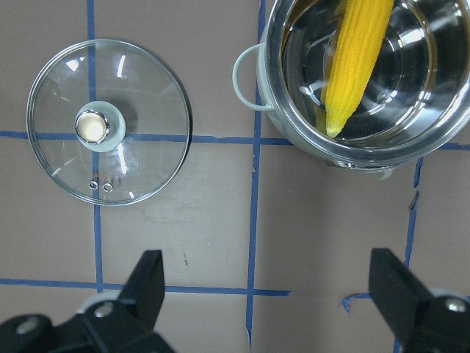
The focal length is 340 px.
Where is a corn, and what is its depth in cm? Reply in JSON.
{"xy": [366, 18], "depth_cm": 39.0}
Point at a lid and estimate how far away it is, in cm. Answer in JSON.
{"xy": [110, 110], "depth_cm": 45.6}
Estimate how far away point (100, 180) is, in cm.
51.2
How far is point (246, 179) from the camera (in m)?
0.51
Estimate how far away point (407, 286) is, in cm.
11.3
